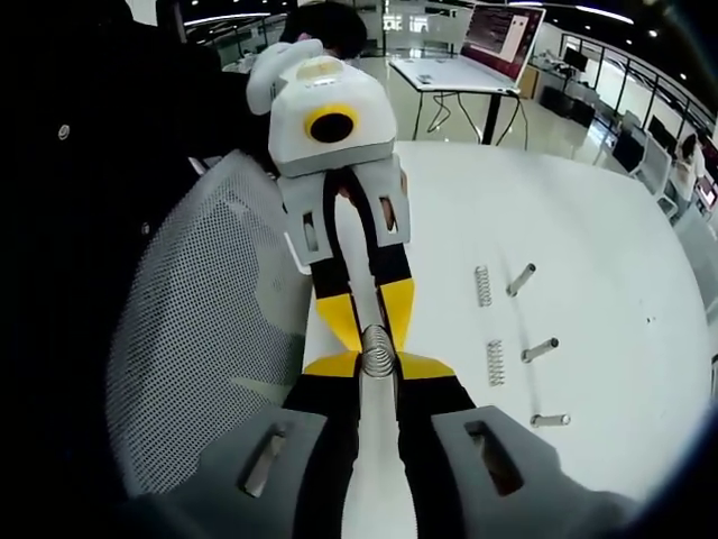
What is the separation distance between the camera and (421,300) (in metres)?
0.278

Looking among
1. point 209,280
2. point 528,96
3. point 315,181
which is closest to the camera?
point 315,181

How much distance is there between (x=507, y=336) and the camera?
0.780 ft

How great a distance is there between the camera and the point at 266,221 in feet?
0.867

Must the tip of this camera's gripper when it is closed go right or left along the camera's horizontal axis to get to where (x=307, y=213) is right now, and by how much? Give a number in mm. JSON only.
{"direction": "left", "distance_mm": 42}

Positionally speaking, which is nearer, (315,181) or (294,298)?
(315,181)

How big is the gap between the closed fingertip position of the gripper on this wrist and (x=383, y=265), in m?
0.063

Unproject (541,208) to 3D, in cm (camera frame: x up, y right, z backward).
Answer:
(10.2, 33.8, -36.8)

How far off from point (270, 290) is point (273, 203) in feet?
0.352

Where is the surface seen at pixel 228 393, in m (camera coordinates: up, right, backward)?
(-0.127, -0.133, -0.172)

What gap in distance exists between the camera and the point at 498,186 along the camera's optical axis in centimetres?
40.8

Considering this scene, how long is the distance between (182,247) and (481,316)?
0.325 meters

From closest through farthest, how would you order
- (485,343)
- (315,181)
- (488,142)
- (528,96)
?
(315,181) < (485,343) < (488,142) < (528,96)

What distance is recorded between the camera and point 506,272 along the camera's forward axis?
292 mm

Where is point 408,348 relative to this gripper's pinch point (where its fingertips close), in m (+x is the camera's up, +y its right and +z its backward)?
(-0.033, 0.040, -0.117)

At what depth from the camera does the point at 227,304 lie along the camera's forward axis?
20.3 cm

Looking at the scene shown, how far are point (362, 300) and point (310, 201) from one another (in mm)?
166

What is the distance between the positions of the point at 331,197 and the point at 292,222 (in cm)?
3.1

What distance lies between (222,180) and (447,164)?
0.423m

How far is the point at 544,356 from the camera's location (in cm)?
21.3

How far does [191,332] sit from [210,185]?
14.3 centimetres

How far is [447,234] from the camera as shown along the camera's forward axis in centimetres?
34.1

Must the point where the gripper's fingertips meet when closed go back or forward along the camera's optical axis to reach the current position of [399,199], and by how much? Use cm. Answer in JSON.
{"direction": "forward", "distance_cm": 2.5}

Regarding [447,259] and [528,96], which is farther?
[528,96]

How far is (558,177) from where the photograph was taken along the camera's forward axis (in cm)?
42.1

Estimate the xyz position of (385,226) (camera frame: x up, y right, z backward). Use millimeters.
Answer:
(22, 11, -149)
